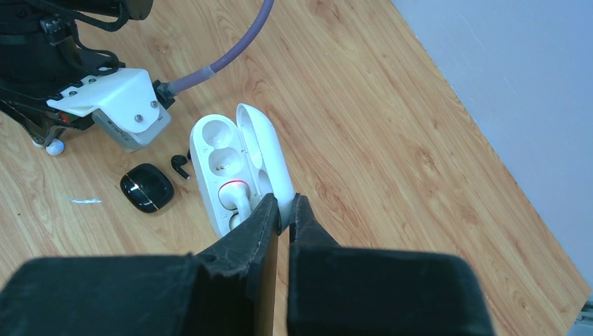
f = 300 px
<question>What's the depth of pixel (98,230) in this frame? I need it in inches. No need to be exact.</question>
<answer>13 inches.</answer>
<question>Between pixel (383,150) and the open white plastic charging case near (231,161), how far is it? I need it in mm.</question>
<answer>362 millimeters.</answer>
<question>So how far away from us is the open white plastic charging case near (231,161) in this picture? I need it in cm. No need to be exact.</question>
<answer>15 centimeters.</answer>
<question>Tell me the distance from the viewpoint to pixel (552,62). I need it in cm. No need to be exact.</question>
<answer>43 centimeters.</answer>
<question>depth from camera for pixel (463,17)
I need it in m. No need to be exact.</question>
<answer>0.49 meters.</answer>
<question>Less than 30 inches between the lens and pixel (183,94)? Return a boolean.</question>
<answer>True</answer>
